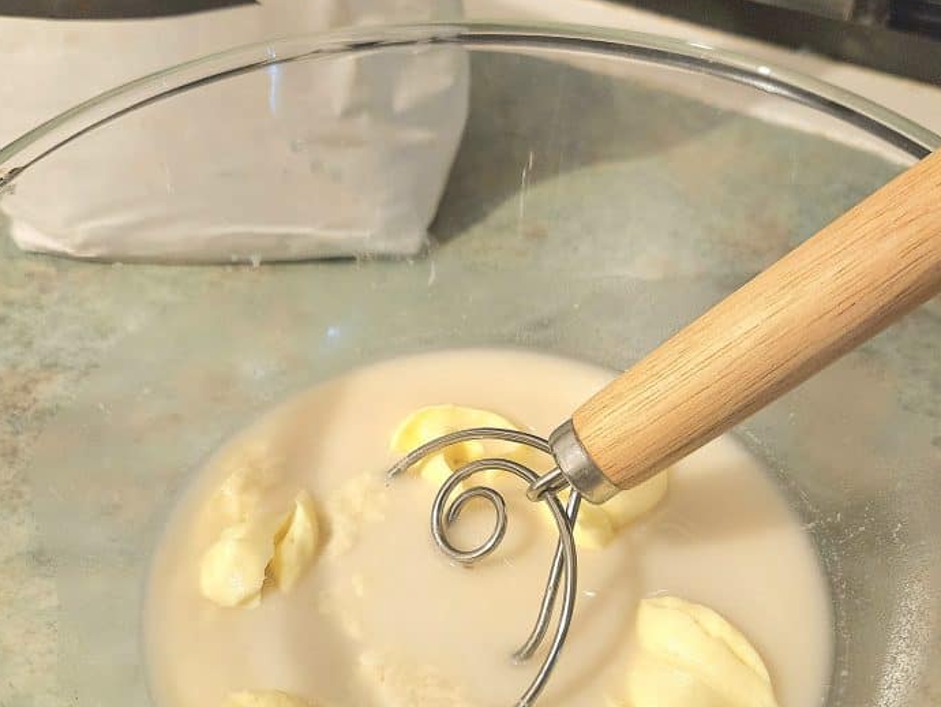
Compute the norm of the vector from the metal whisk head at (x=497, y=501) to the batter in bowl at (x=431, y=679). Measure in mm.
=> 50 millimetres
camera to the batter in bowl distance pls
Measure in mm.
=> 405 millimetres
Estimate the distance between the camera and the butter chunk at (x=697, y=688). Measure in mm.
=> 389 millimetres
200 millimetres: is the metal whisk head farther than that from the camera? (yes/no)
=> Yes
